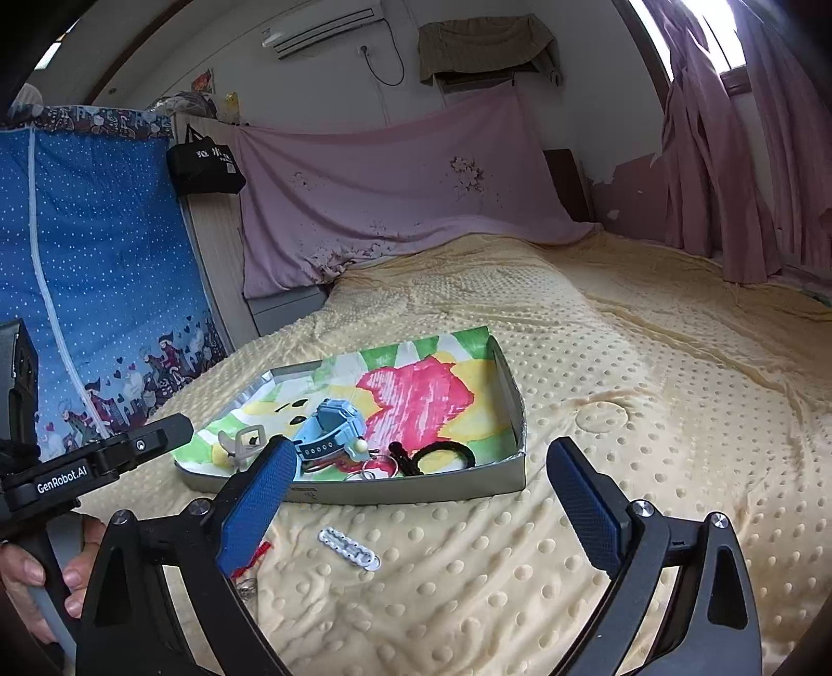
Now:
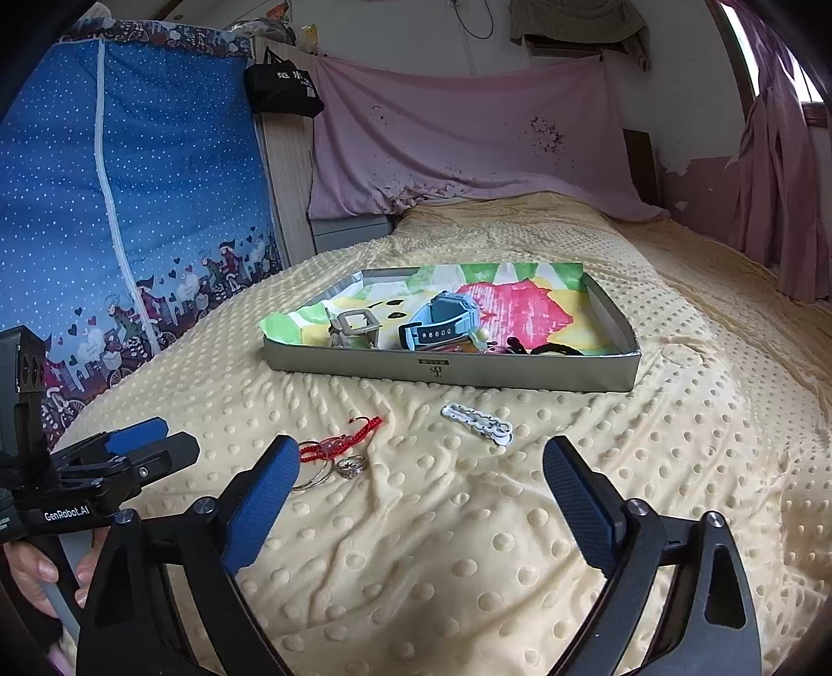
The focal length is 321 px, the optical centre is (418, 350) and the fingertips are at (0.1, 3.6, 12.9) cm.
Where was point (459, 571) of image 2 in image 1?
out of view
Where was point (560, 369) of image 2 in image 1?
[429, 487]
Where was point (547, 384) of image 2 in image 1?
[424, 497]
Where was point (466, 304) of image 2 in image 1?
[345, 412]
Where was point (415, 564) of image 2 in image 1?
out of view
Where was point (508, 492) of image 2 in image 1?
[358, 627]
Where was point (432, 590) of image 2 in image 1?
out of view
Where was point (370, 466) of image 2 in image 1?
[258, 591]
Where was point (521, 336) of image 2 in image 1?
[410, 434]
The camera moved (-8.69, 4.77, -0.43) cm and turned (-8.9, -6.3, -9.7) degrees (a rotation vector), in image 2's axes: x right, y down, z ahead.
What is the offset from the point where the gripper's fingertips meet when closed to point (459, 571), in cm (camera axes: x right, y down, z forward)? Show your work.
In image 1: out of view, so can't triangulate
Estimated depth: about 11.8 cm
Right of the camera: about 1.9 cm
Down from the camera: about 9.9 cm
From the fingertips = (right, down, depth) - fingertips = (1.9, 9.9, 11.8) - (0.1, 3.6, 12.9) = (1.8, 6.3, -1.1) cm
Between the fingers? no
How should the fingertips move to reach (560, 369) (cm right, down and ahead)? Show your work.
In image 1: (429, 487)
Lens distortion: too large to triangulate
Estimated depth: about 21.8 cm
Right of the camera: about 10.4 cm
Down from the camera: about 1.4 cm
From the fingertips = (right, down, depth) - fingertips = (10.4, 1.4, 21.8) - (0.1, 3.6, 12.9) = (10.3, -2.2, 8.9) cm
Between the fingers? no
